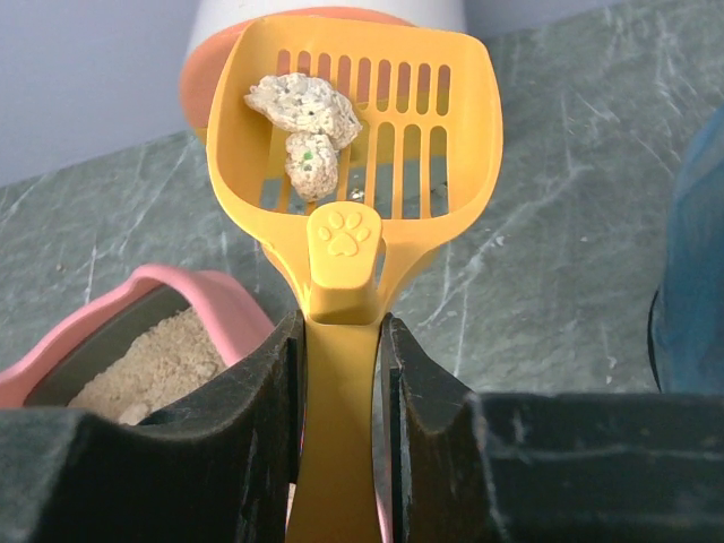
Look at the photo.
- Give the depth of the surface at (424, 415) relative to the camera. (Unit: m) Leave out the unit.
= 0.073
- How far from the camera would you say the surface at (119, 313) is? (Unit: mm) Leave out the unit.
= 482
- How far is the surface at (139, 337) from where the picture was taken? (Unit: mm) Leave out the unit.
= 521
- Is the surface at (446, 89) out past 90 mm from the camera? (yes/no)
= yes
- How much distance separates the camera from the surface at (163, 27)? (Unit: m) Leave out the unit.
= 0.513
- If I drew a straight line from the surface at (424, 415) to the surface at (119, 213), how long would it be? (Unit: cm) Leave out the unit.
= 64.8
